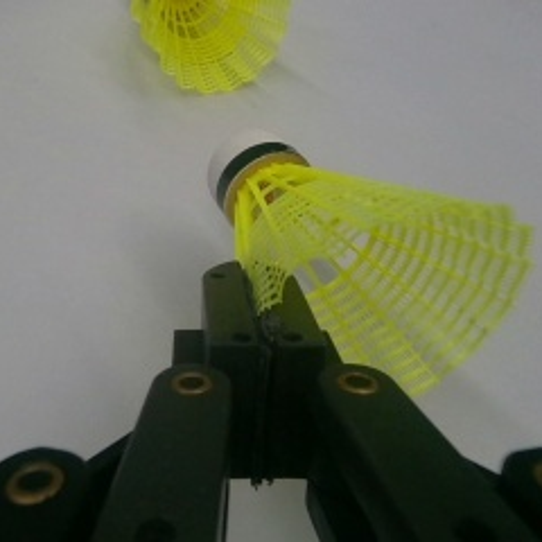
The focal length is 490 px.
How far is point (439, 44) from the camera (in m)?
0.277
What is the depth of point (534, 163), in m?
0.217
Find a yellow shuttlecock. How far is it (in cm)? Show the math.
Pixel: (215, 39)
Edge pixels: (150, 46), (276, 46)
Apparent size = 276 - 150 = 126 px
Real size ~ 6.0 cm
Depth = focal length * real size / apparent size = 490 * 6.0 / 126 = 23.3 cm
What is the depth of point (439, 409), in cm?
13.7
